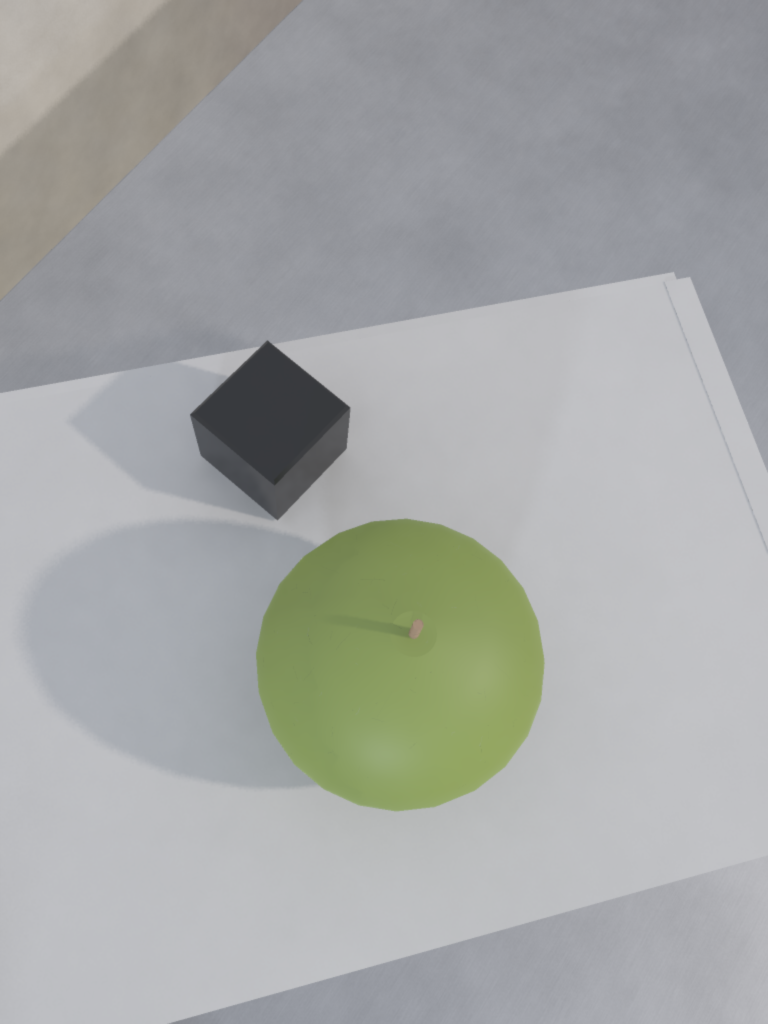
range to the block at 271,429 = 29cm.
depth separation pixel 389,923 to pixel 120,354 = 24cm.
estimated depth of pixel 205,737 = 29cm.
